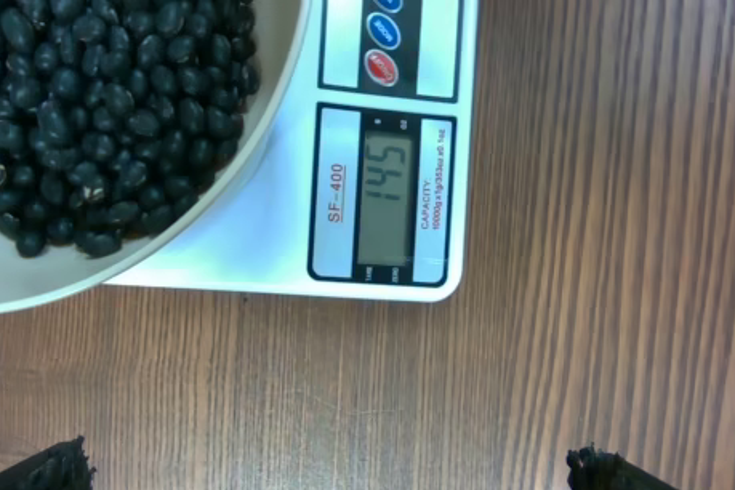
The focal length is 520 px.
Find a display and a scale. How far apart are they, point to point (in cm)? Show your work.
Display: pixel (383, 247), depth ~ 20.2 cm
Scale: pixel (340, 226), depth ~ 19.9 cm
Gap across the image ~ 1.8 cm
Depth gap = 20.2 - 19.9 = 0.3 cm
Total distance = sqrt(gap across the image**2 + depth gap**2) = sqrt(1.8**2 + 0.3**2) = 1.8 cm
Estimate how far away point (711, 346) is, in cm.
22.6
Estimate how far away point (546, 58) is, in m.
0.22
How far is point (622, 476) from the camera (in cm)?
8.5
